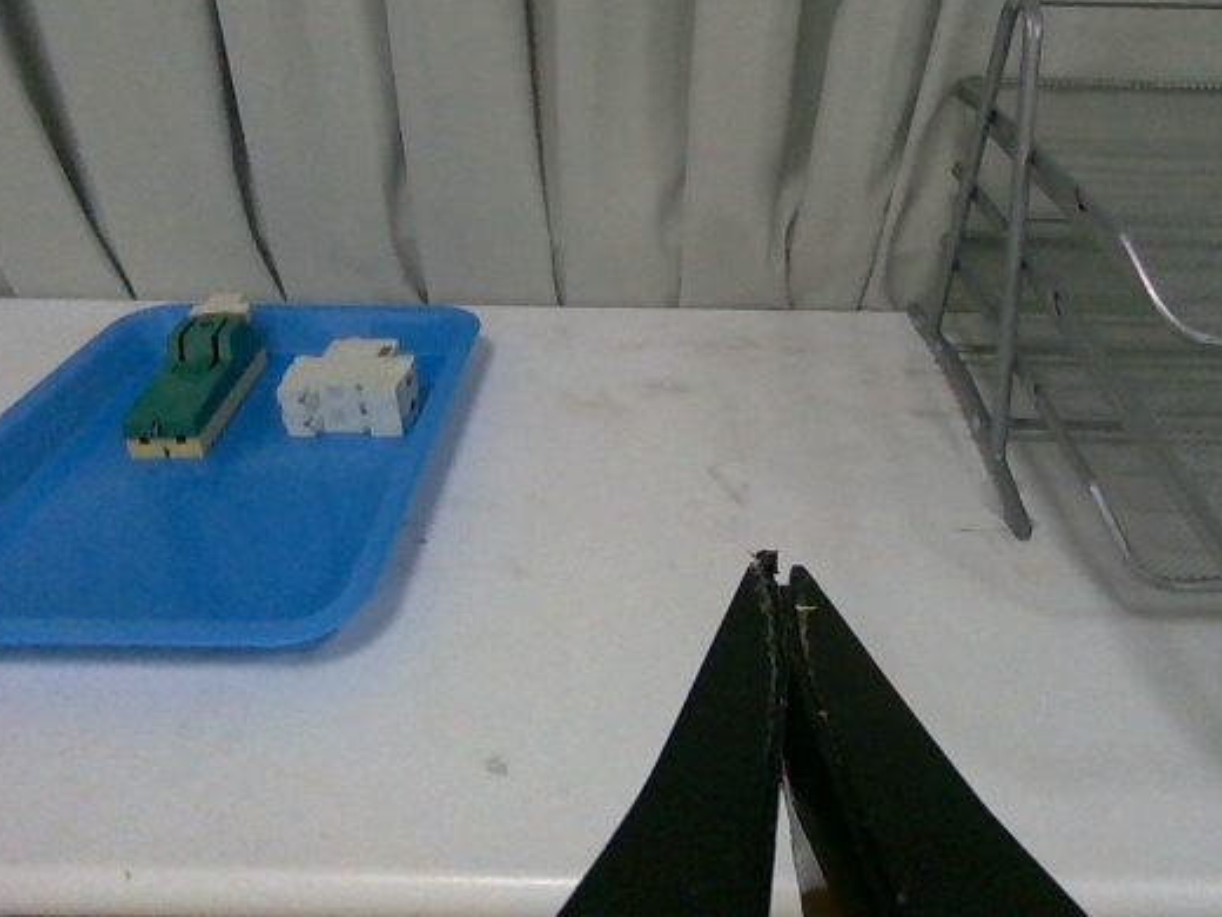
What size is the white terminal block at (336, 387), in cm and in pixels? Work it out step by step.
Physical span ≈ 8.4 cm
Edges: (278, 387), (419, 387)
Apparent span = 419 − 278 = 141 px
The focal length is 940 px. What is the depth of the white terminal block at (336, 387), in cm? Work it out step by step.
Distance = focal length × physical span / apparent span = 940 × 8.4 / 141 = 56.0 cm
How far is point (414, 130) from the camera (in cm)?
65.1
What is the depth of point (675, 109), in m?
0.652
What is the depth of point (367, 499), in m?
0.535
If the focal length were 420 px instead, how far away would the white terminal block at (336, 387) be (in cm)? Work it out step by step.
Distance = focal length × physical span / apparent span = 420 × 8.4 / 141 = 25.0 cm
